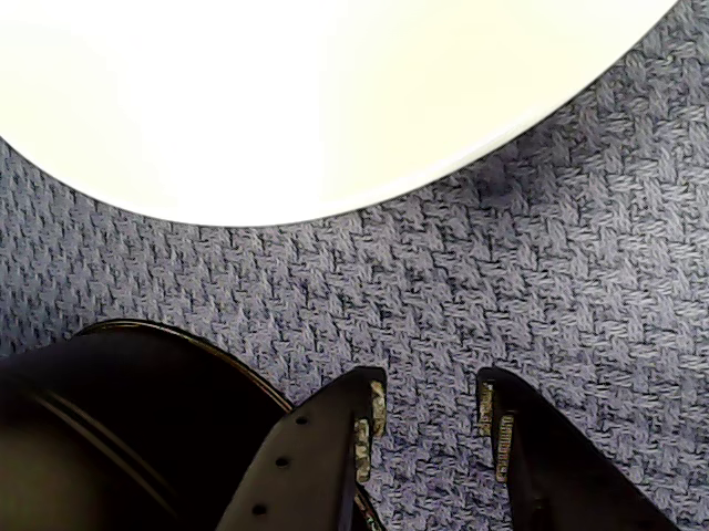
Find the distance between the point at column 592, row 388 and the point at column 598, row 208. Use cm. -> Roughly 4 cm in a straight line.
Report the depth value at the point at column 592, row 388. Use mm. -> Around 135 mm.
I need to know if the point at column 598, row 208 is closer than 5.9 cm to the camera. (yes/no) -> no
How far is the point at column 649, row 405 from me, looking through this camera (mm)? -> The point at column 649, row 405 sits about 130 mm away.
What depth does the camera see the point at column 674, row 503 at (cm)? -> About 13 cm.
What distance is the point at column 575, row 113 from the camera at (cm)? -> It's 12 cm away.
